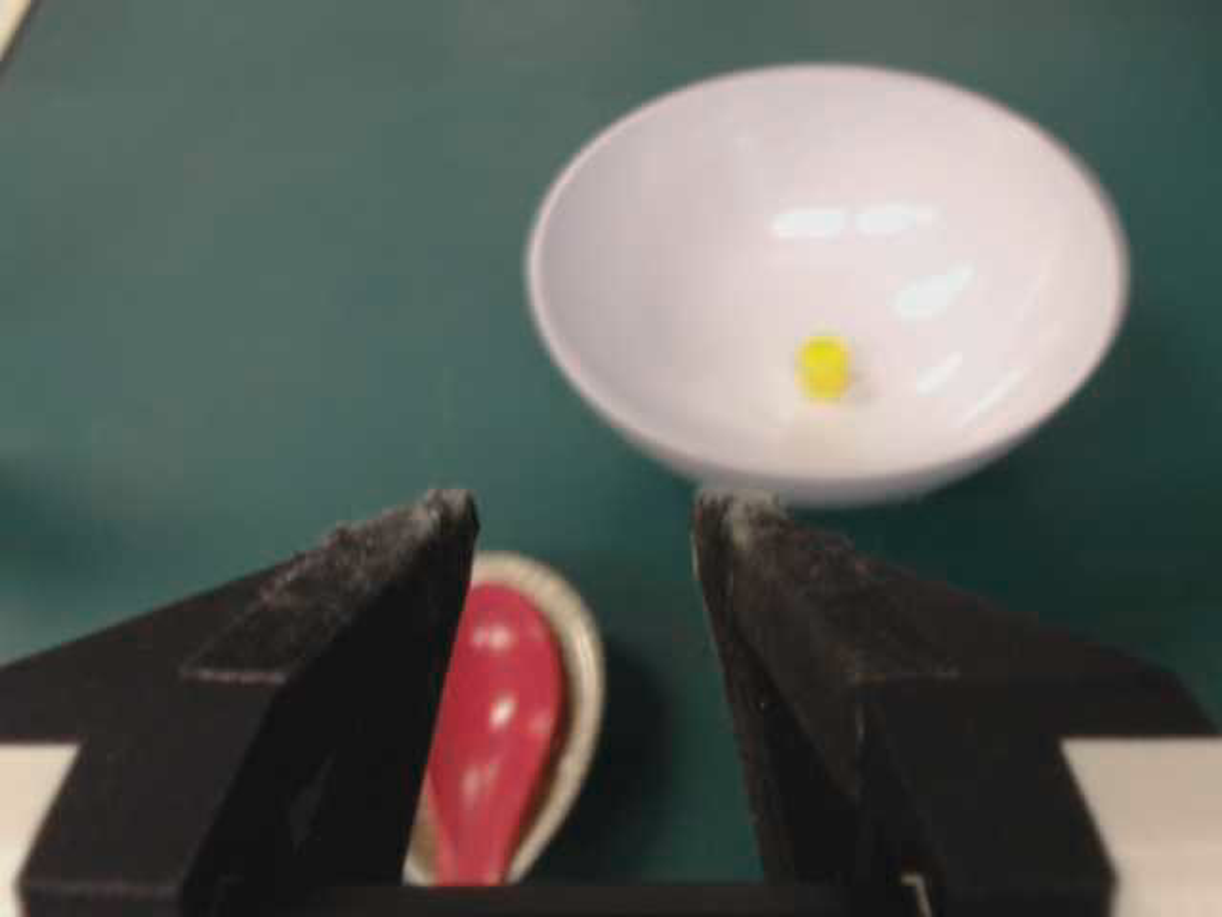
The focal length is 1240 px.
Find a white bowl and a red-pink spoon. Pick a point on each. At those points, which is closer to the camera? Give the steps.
White bowl: at (825, 277), depth ≈ 38.8 cm
Red-pink spoon: at (491, 726), depth ≈ 29.8 cm
Compare the depths: 29.8 < 38.8
Closer: red-pink spoon
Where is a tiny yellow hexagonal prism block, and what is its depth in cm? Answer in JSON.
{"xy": [821, 365], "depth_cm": 35.8}
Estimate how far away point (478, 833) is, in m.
0.282
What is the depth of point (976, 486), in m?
0.358
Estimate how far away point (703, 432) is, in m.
0.354
